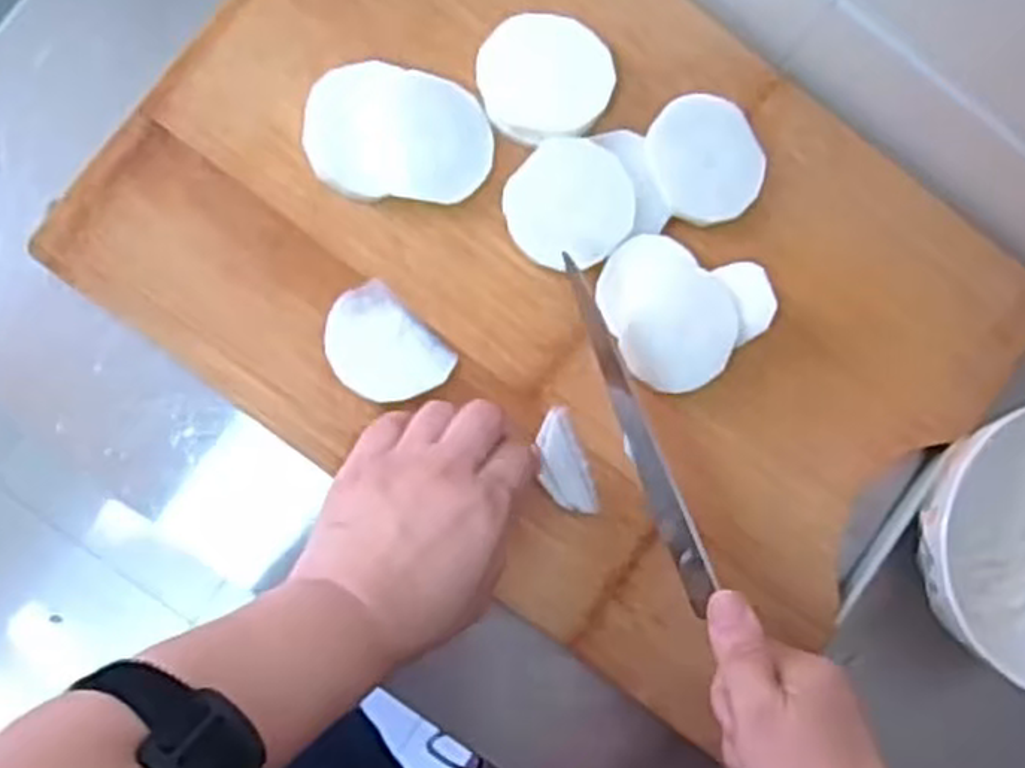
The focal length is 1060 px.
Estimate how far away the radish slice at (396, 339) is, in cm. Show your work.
Endpoints: (335, 300), (435, 393)
Actual size ≈ 7.0 cm
Size in pixels = √((435 - 335)² + (393 - 300)²) = 137 px
Distance = focal length × actual size / size in pixels = 1060 × 7.0 / 137 = 54.2 cm
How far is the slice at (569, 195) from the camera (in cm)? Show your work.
Endpoints: (501, 203), (637, 203)
Actual size ≈ 7.0 cm
Size in pixels = 637 - 501 = 136 px
Distance = focal length × actual size / size in pixels = 1060 × 7.0 / 136 = 54.6 cm
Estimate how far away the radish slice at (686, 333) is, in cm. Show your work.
Endpoints: (628, 364), (738, 313)
Actual size ≈ 6.2 cm
Size in pixels = √((738 - 628)² + (364 - 313)²) = 121 px
Distance = focal length × actual size / size in pixels = 1060 × 6.2 / 121 = 54.3 cm
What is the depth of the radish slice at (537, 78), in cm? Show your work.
Endpoints: (473, 76), (617, 76)
Actual size ≈ 7.4 cm
Size in pixels = 617 - 473 = 144 px
Distance = focal length × actual size / size in pixels = 1060 × 7.4 / 144 = 54.5 cm
